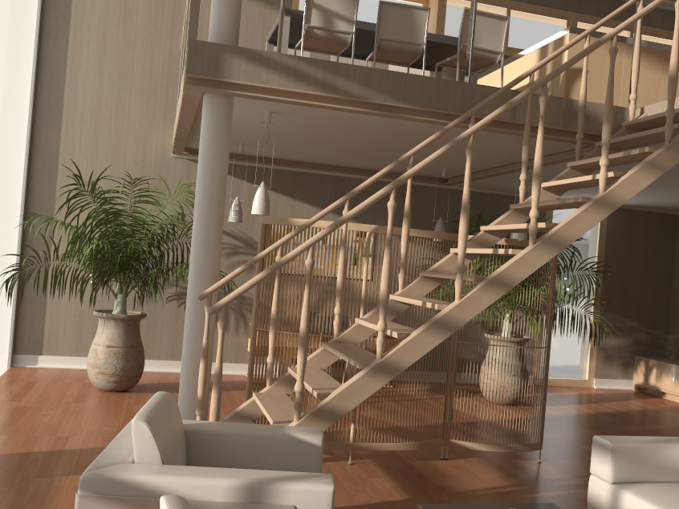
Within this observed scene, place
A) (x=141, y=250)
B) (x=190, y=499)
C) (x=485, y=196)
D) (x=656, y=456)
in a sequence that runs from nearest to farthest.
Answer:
(x=190, y=499)
(x=656, y=456)
(x=141, y=250)
(x=485, y=196)

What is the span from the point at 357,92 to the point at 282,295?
4.81 ft

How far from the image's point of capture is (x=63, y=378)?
277 inches

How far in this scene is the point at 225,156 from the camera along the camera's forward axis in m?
4.73

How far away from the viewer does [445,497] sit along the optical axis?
4308 mm

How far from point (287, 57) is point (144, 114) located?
11.8ft

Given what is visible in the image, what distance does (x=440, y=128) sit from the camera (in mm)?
5565

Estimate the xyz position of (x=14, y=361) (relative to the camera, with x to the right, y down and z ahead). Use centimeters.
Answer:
(-341, 112, 749)

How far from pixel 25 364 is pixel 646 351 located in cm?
765

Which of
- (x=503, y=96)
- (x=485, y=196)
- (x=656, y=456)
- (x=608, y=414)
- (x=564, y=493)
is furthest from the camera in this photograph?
(x=485, y=196)

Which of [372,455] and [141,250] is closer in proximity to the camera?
[372,455]

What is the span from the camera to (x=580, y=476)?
197 inches

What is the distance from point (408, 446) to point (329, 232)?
79.3 inches

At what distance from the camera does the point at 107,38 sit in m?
7.69

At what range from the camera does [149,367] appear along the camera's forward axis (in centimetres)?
783

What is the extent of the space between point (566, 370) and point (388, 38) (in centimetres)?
533

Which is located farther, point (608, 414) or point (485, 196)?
point (485, 196)

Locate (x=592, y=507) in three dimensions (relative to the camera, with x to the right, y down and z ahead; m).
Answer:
(1.31, 1.31, 3.67)

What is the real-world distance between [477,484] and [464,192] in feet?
6.55

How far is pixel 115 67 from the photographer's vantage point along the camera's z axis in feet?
25.3

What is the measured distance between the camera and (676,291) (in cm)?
945

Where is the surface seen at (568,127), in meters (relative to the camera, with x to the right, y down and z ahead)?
(1.68, -0.93, 5.20)

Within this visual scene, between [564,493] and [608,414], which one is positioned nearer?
[564,493]
